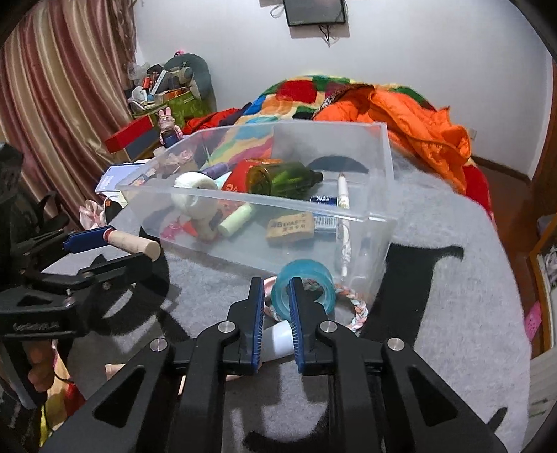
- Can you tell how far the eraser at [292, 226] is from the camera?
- 0.122 metres
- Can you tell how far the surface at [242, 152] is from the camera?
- 0.287 metres
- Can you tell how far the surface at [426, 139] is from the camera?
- 0.321 metres
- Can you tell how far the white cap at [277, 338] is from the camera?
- 0.115 metres
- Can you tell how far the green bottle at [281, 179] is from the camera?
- 0.193 metres
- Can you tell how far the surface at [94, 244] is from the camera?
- 0.155 metres
